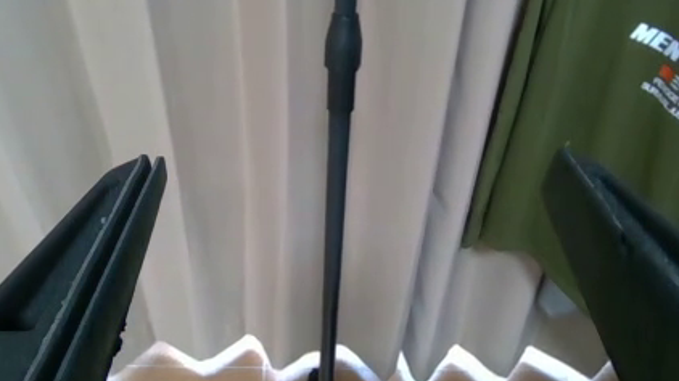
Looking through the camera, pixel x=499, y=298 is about 41.8 inches away.
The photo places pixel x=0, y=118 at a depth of 29.4 inches.
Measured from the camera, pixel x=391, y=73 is 28.8 inches away.
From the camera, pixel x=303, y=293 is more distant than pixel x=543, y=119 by 10.6 inches.
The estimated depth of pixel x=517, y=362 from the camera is 45.7 inches.
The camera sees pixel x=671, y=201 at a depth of 25.4 inches.
